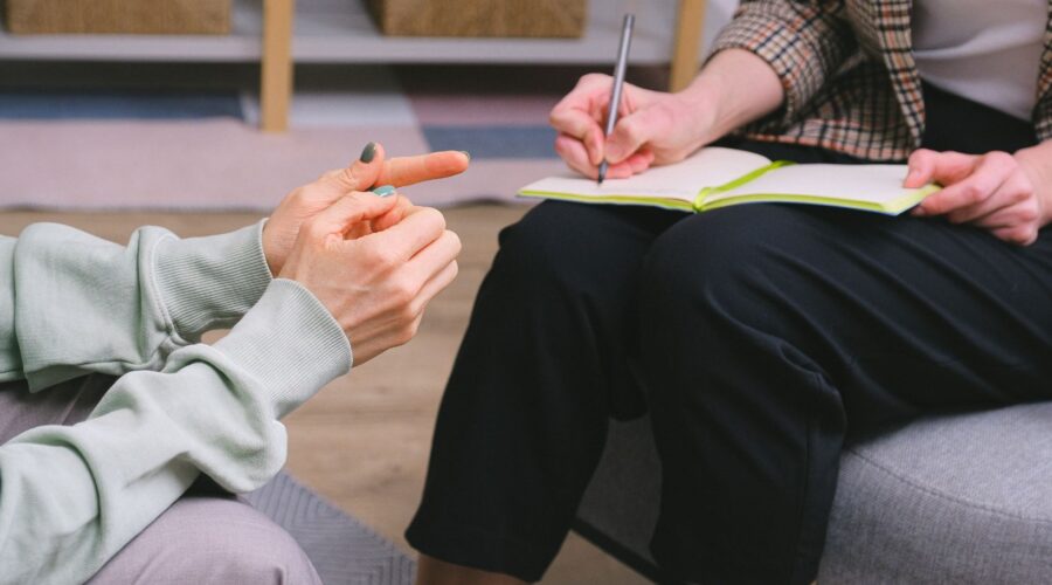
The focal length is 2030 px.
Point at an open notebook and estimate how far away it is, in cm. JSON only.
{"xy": [743, 185], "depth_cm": 142.8}
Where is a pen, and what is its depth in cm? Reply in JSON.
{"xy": [618, 82], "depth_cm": 148.5}
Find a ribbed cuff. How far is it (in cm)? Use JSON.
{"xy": [289, 344], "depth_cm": 112.9}
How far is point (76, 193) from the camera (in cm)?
219.8
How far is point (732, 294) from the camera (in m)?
1.33
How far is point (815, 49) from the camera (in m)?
1.56
